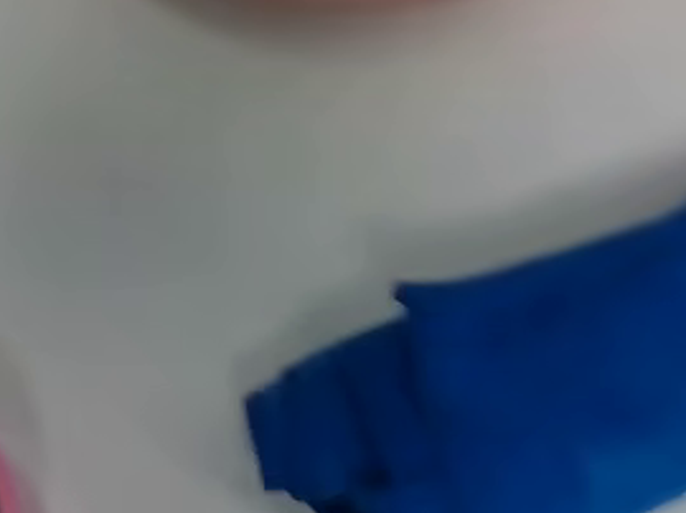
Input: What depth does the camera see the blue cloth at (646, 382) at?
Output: about 36.9 centimetres
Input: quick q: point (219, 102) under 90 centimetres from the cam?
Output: yes
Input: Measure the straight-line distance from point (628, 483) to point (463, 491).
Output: about 4.2 centimetres
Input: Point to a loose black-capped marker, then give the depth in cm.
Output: no loose black-capped marker in view
